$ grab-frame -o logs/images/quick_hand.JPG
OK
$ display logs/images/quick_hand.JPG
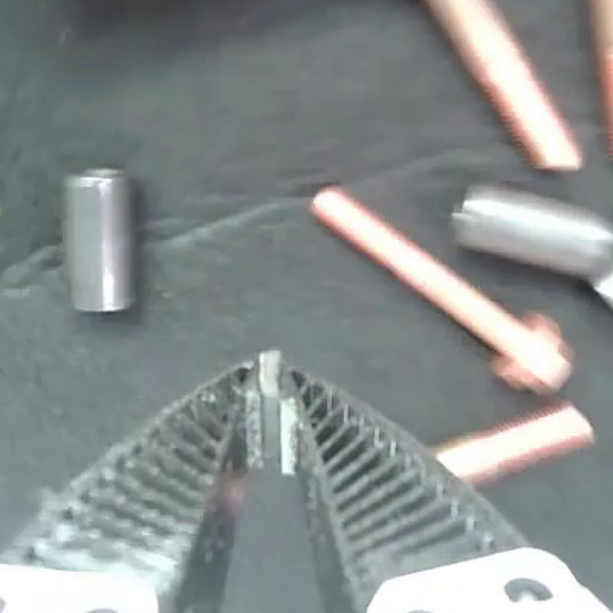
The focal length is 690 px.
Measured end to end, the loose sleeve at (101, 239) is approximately 3.6 cm.
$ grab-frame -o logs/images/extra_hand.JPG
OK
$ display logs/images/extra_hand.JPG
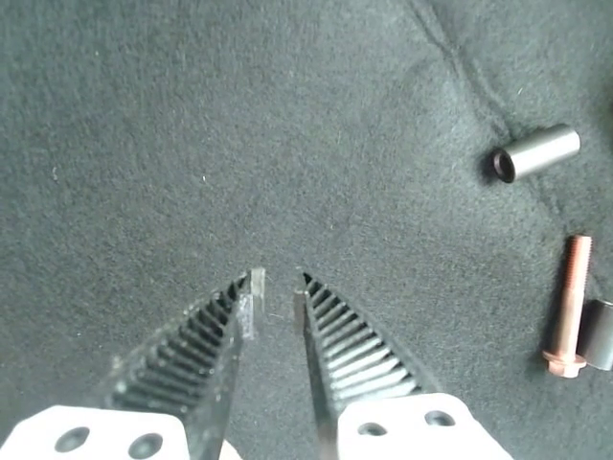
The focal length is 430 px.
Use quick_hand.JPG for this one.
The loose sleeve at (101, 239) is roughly 1.9 cm across.
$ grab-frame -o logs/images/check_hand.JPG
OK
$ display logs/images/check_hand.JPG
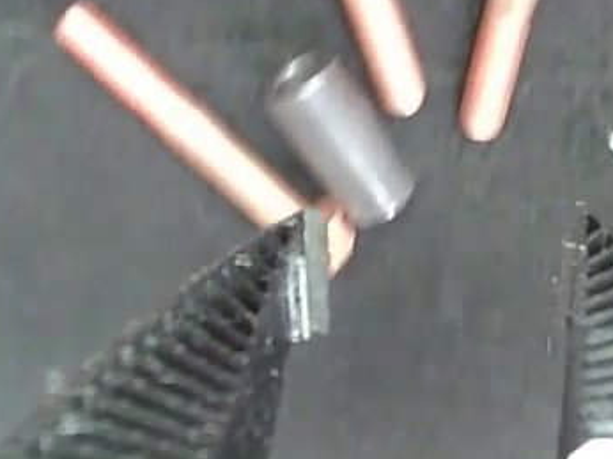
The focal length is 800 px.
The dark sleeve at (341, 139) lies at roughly 15.0 cm from the camera.
